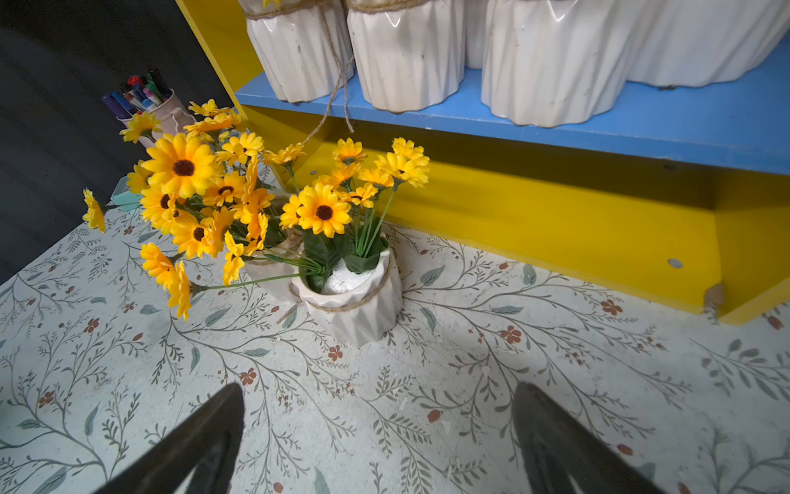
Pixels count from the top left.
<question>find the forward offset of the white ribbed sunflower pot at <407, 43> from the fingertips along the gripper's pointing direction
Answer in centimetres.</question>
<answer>About 16.7 cm.</answer>
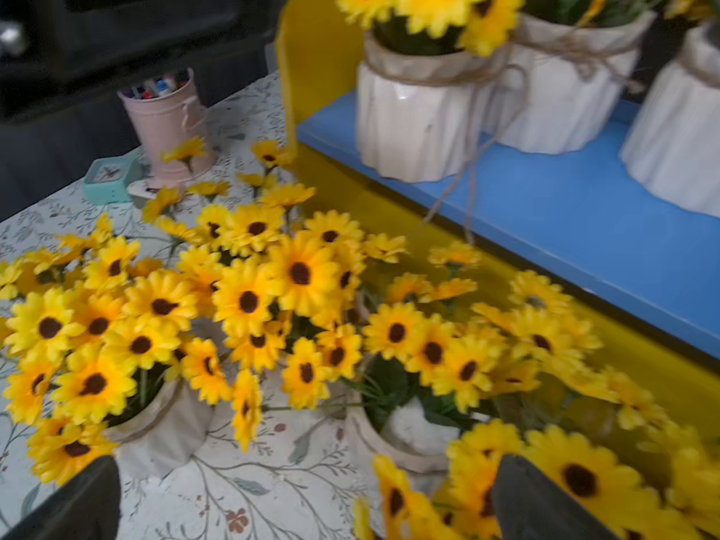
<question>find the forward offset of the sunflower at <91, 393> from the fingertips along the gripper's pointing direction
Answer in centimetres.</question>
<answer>About 8.4 cm.</answer>
